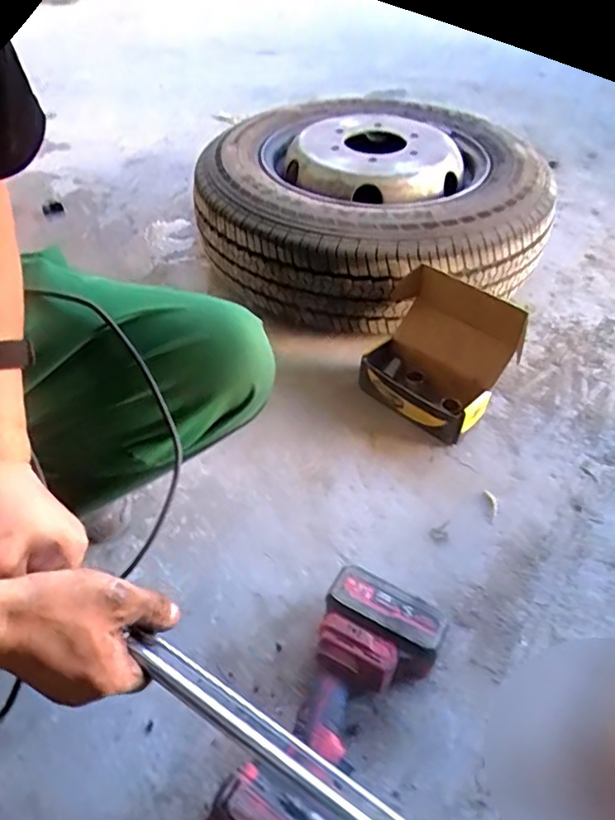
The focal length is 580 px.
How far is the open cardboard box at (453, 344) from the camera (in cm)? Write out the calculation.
Edge pixels: (476, 288), (409, 422)
True size ≈ 21.7 cm
Apparent size = √((476 − 409)² + (422 − 288)²) = 150 px
Distance from the camera = focal length × true size ÷ apparent size = 580 × 21.7 ÷ 150 = 83.9 cm
